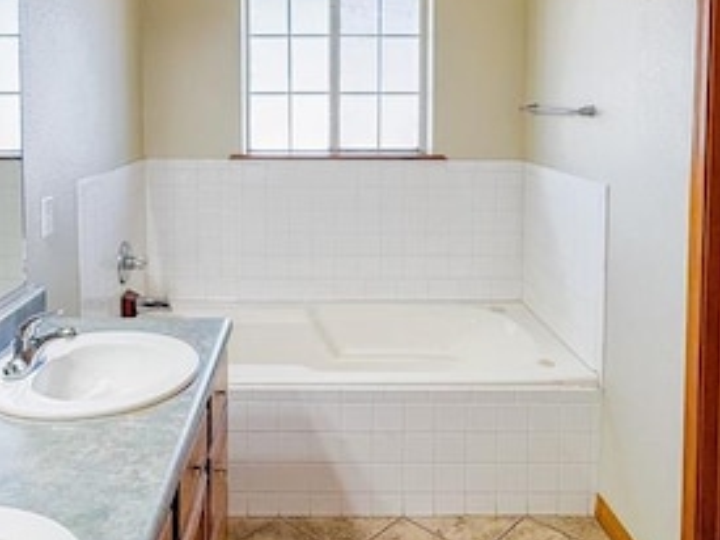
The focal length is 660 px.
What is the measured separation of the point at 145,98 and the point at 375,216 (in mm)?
1277

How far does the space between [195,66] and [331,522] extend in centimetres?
205

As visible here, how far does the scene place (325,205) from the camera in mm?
3275

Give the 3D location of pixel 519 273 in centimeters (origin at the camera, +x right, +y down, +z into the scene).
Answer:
(78, -3, 340)

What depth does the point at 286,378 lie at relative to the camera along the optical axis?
8.35 ft

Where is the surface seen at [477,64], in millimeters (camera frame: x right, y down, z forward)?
(581, -1044, 3193)

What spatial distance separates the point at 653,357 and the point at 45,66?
81.1 inches

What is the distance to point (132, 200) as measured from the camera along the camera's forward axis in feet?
9.65

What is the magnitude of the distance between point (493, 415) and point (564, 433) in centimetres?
27

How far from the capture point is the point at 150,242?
324cm

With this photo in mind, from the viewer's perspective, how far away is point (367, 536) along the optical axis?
8.25 ft

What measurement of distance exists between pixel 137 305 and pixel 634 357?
194 cm

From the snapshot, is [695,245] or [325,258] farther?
[325,258]

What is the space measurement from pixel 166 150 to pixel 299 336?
1108 millimetres

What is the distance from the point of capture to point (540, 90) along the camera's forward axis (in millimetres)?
3005

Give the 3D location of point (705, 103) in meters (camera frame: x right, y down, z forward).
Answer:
(0.90, -0.45, 1.73)

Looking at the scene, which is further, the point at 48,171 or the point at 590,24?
the point at 590,24

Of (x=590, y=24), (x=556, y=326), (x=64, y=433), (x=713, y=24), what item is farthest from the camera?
(x=556, y=326)

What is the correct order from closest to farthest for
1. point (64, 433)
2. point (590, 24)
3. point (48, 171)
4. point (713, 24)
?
point (64, 433) < point (713, 24) < point (48, 171) < point (590, 24)

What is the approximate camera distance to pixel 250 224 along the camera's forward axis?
3274 mm

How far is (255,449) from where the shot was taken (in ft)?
8.34

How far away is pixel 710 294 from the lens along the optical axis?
1.85m

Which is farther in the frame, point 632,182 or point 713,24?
point 632,182
